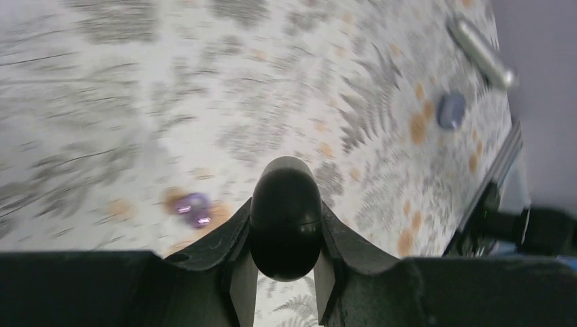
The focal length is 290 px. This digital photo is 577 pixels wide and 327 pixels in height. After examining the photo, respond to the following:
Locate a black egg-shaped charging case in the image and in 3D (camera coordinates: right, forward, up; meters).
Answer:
[286, 218], at (-0.001, 0.090, -0.016)

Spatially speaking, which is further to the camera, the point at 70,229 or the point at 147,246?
the point at 147,246

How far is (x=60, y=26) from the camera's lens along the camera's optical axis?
6.99 inches

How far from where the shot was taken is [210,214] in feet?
0.802

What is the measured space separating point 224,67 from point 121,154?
0.106m

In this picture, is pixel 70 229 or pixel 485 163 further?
pixel 485 163

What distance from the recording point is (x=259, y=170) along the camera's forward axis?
0.272 meters

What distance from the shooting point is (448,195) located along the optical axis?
0.513 m

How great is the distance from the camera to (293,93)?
290 mm

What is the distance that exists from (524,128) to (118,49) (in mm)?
890

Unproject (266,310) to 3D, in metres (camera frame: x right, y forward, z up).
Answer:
(-0.023, 0.286, -0.142)

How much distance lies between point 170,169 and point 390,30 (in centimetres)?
32.9

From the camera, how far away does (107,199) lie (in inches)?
7.81

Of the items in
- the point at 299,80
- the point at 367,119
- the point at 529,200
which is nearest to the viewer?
the point at 299,80

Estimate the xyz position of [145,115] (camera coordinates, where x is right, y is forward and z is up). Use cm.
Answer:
(-10.4, 21.0, 3.7)

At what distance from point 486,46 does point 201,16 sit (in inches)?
19.76

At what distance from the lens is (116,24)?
19.5 cm

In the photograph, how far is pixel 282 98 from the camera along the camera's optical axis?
0.927ft
